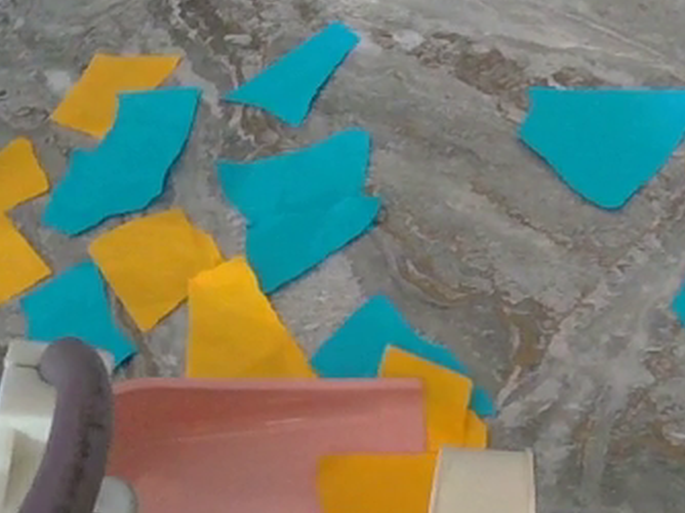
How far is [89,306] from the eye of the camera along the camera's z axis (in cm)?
35.5

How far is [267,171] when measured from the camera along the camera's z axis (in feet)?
1.234

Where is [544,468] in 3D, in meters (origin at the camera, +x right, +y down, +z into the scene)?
(0.069, 0.073, 0.268)

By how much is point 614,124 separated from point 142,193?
21.8 cm

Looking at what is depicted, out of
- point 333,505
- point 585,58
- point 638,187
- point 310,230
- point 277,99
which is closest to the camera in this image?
point 333,505

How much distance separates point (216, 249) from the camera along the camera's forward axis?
35.7 centimetres

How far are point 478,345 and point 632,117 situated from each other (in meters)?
0.130

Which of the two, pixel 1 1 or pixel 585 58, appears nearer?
pixel 585 58

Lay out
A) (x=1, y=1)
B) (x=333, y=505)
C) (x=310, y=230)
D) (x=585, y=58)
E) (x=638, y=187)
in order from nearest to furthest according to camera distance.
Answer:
(x=333, y=505)
(x=638, y=187)
(x=310, y=230)
(x=585, y=58)
(x=1, y=1)

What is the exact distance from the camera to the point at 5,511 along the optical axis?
167 millimetres

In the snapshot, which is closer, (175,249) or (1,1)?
(175,249)

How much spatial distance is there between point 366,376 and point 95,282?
133 millimetres

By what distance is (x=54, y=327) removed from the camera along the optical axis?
0.354 metres

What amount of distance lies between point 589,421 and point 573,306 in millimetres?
48

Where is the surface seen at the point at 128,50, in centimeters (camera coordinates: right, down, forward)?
(-11.5, -11.3, 45.6)

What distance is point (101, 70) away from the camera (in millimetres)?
449

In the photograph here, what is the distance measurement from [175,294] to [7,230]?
0.331ft

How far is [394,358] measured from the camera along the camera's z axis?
12.09 inches

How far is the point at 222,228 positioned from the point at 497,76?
14.8 cm

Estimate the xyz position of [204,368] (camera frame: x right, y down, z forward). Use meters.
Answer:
(-0.053, 0.044, 0.324)

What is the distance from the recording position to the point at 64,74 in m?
0.454

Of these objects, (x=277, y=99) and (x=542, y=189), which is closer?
(x=542, y=189)

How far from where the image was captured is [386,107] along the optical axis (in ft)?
1.266
